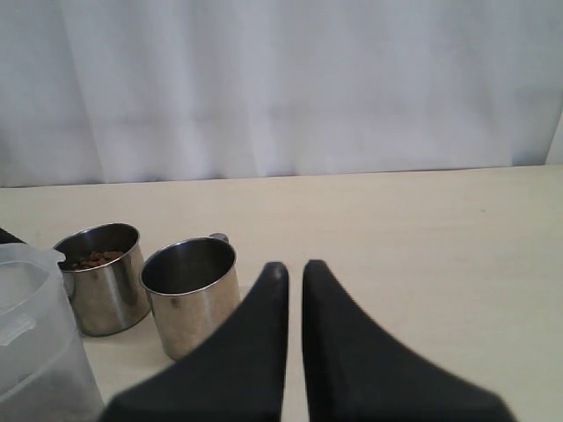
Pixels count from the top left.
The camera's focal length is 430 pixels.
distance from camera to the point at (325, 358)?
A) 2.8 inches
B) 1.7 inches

A

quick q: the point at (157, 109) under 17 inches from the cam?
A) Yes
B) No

B

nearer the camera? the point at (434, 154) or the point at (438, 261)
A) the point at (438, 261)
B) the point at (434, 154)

A

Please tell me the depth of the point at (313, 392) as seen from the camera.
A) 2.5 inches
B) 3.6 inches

B

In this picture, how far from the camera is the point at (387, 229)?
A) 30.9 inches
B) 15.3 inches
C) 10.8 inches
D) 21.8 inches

D

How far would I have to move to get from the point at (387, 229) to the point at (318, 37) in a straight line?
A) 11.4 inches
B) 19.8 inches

A

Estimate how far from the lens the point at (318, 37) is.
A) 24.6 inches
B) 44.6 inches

A

